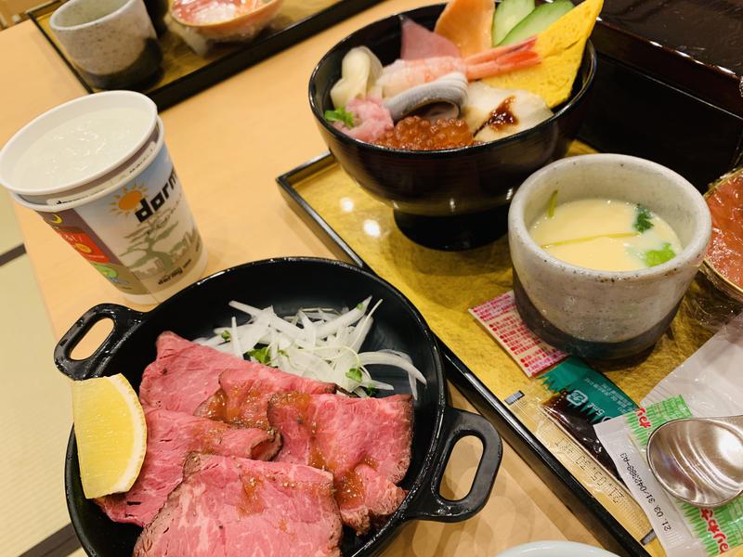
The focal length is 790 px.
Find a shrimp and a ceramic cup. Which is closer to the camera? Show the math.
Shrimp: at (465, 65), depth ~ 38.4 cm
Ceramic cup: at (605, 293), depth ~ 29.3 cm
Depths: 29.3 < 38.4
Closer: ceramic cup
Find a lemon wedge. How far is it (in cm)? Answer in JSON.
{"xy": [108, 434], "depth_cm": 31.3}
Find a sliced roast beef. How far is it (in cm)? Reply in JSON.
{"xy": [202, 382], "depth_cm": 34.5}
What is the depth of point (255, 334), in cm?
37.1
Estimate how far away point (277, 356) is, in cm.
36.1
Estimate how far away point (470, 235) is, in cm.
38.9
